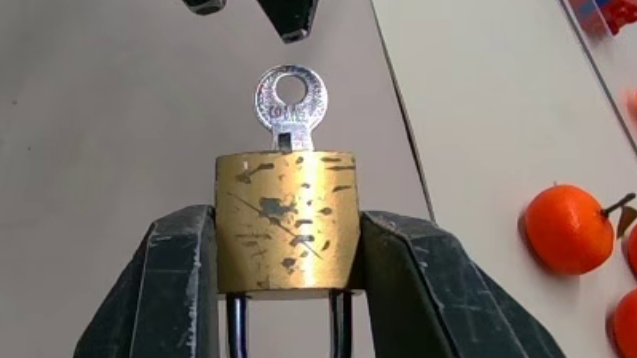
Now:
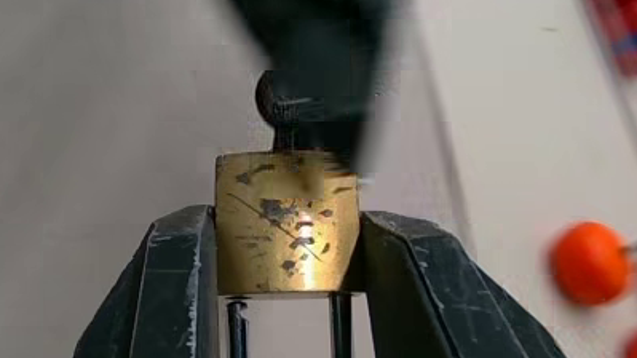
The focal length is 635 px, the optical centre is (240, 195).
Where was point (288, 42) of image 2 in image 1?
moved
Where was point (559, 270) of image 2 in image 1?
[535, 240]
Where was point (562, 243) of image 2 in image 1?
[538, 212]
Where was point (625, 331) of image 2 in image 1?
[606, 299]
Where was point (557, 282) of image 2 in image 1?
[534, 252]
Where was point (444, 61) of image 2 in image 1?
[398, 26]
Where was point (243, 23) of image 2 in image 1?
moved
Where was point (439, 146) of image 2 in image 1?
[396, 114]
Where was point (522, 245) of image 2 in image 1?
[493, 215]
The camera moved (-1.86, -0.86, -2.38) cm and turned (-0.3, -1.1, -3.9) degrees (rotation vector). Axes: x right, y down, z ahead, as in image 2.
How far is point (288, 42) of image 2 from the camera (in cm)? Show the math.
Same point in image 1: it moved, so can't triangulate
Estimated depth ≈ 10.4 cm
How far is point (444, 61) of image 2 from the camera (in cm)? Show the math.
Same point in image 1: (398, 26)
Lens distortion: small
Without the rotation = (398, 26) rotated by (0.3, 1.1, 3.9) degrees = (423, 33)
Disparity in y = 33 − 61 = -28 px
Pixels from centre = 33 − 195 = -162 px
Depth = (focal length × move down − pixels from centre × move ahead) ÷ disparity = (635 × (-0.86) − (-162) × (-2.38)) ÷ (-28) = (-546.1 − 385.56) ÷ (-28) = -931.66 ÷ (-28) = 33.3 cm
